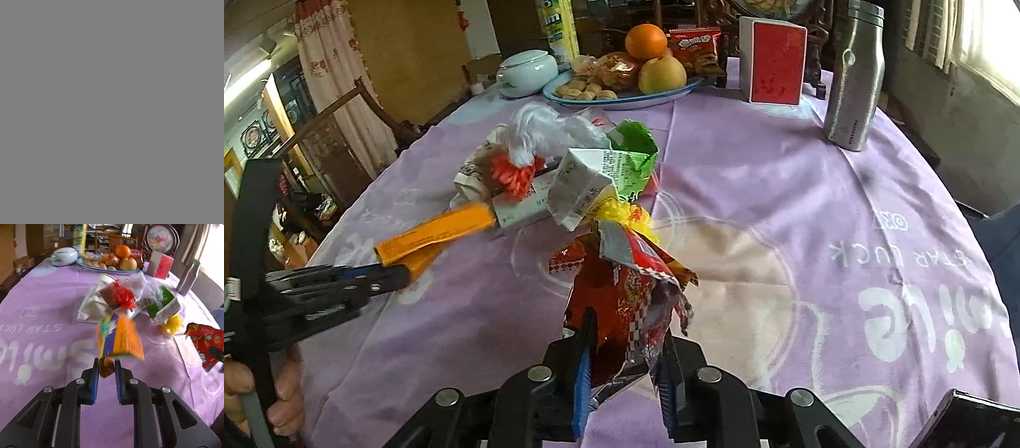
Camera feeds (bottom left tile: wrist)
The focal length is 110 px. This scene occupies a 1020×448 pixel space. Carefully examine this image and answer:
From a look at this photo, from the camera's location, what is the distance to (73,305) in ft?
0.765

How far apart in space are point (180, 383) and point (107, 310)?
0.209 metres

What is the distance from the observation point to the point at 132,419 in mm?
120

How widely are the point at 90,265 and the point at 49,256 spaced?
1.669 m

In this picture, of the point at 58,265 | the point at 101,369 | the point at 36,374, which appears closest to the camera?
the point at 101,369

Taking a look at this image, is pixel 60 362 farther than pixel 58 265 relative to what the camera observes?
No

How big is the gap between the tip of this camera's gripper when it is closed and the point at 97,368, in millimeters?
36

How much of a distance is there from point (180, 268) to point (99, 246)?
308.8 centimetres

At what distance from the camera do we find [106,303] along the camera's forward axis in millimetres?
195

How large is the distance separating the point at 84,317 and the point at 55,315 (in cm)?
7.2

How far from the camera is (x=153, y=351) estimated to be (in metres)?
0.197

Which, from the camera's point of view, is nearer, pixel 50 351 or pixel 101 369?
pixel 101 369

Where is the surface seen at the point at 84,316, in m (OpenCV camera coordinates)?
(-0.052, -0.037, 0.197)

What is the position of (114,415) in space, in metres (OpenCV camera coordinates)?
(0.005, 0.114, 0.121)

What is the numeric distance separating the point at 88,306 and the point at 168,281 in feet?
1.724

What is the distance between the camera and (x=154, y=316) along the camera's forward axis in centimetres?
24.0

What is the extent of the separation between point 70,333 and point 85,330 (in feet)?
0.096

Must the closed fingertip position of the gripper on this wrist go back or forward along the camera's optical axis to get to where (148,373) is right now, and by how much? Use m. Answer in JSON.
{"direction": "forward", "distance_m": 0.038}

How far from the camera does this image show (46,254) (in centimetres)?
110.5

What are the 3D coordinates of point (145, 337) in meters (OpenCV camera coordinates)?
(0.070, 0.003, 0.213)

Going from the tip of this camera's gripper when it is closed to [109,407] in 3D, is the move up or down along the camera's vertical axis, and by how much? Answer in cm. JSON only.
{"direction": "down", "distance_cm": 7.0}

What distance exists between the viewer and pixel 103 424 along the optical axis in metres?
0.111

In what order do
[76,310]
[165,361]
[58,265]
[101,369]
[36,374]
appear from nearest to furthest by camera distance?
[101,369]
[36,374]
[165,361]
[76,310]
[58,265]

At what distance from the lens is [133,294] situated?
7.52 inches

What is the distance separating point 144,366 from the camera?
0.577 ft

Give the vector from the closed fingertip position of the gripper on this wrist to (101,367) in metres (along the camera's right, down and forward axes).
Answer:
(-0.005, 0.000, -0.025)

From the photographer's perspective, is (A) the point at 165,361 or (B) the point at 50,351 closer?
(B) the point at 50,351
